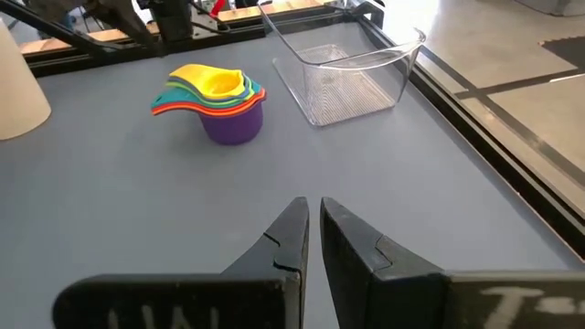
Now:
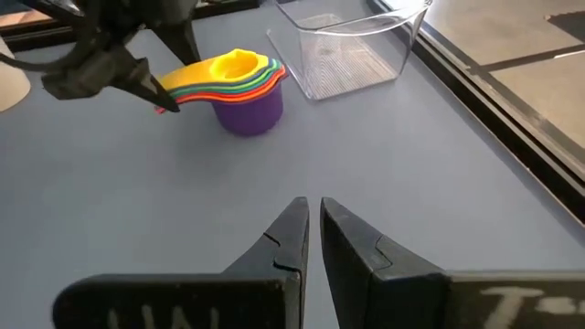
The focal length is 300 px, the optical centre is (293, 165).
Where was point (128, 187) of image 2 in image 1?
[143, 205]
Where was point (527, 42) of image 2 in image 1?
[523, 66]
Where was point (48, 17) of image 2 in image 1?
[68, 45]
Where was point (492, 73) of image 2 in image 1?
[489, 96]
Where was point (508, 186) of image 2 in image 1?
[498, 208]
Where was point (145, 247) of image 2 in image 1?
[160, 261]
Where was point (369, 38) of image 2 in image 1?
[371, 71]
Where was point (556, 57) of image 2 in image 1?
[551, 81]
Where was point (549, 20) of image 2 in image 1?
[543, 45]
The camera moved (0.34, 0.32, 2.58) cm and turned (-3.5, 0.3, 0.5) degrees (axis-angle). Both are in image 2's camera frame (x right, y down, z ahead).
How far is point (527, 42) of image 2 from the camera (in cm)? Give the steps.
In image 1: (523, 66)
Lens distortion: small
Without the rotation = (523, 66) rotated by (3.5, -0.3, -0.5) degrees = (525, 44)
Parallax in x = 525 − 527 = -2 px, too small to triangulate
Estimated depth ≈ 204.5 cm
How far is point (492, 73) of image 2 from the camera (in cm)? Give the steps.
In image 1: (489, 96)
Lens distortion: small
Without the rotation = (489, 96) rotated by (3.5, -0.3, -0.5) degrees = (489, 75)
Parallax in x = 489 − 492 = -3 px, too small to triangulate
Estimated depth ≈ 183.4 cm
